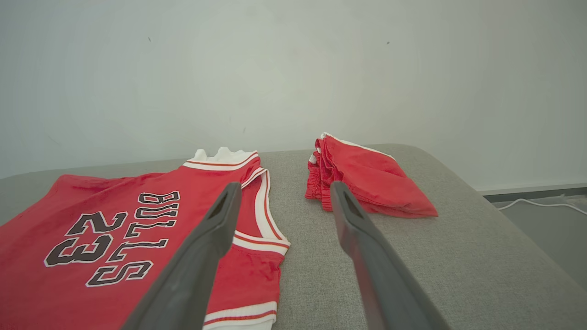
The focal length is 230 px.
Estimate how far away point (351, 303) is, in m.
0.219
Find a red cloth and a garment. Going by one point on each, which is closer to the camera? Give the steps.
Red cloth: at (343, 162), depth ~ 33.1 cm
Garment: at (90, 244), depth ~ 27.3 cm
Depths: 27.3 < 33.1
Closer: garment
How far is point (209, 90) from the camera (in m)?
0.565
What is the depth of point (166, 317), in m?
0.053
